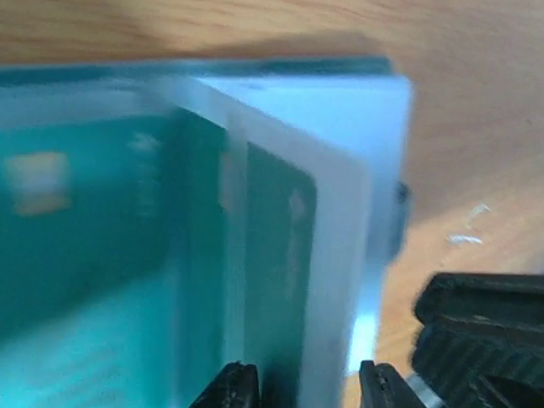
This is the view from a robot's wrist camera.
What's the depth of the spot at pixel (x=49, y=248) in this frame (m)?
About 0.097m.
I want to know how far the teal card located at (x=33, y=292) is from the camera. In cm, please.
The camera is 9.7cm from the teal card located at (x=33, y=292).
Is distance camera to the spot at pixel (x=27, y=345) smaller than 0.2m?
Yes.
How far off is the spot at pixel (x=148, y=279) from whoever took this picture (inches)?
Close to 4.5in.
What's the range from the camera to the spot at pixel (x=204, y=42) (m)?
Close to 0.118m.
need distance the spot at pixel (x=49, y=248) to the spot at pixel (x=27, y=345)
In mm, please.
~19mm
